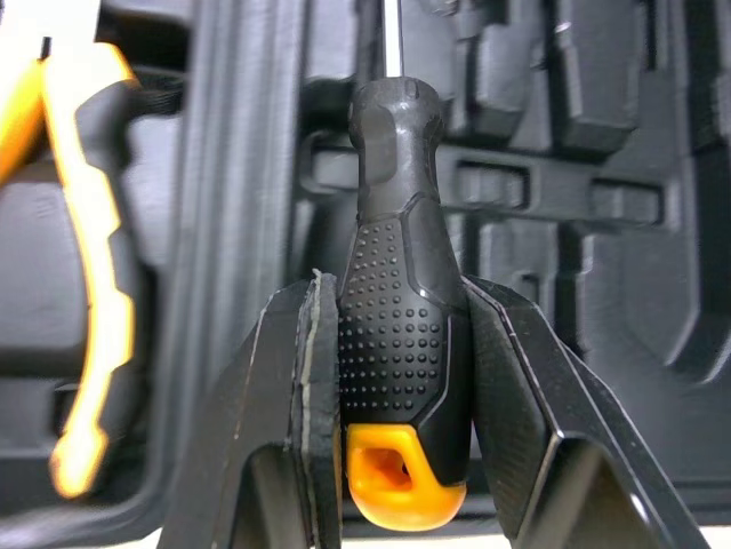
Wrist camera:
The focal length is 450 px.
black screwdriver position in the image:
(x=399, y=343)
line length pixel (x=371, y=173) to pixel (x=251, y=374) (inches):
2
